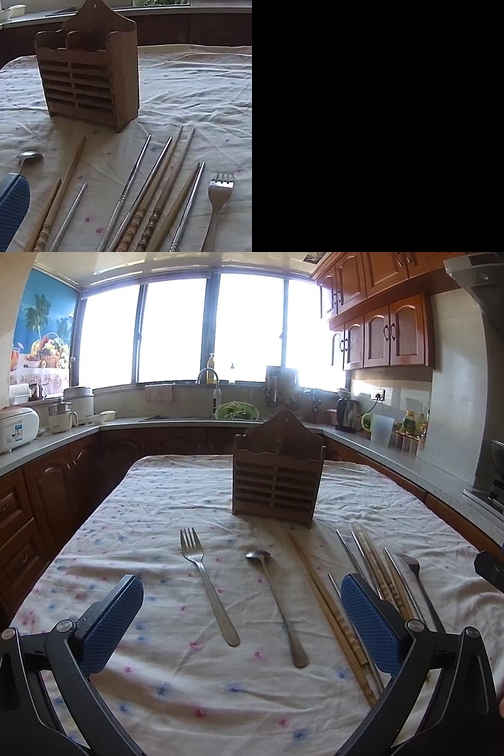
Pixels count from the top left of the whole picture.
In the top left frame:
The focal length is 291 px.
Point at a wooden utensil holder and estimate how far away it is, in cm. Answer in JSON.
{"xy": [91, 75], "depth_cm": 39.0}
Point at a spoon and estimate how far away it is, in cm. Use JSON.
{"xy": [30, 158], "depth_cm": 34.2}
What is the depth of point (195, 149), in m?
0.350
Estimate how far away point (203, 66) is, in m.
0.643
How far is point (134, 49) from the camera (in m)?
0.410
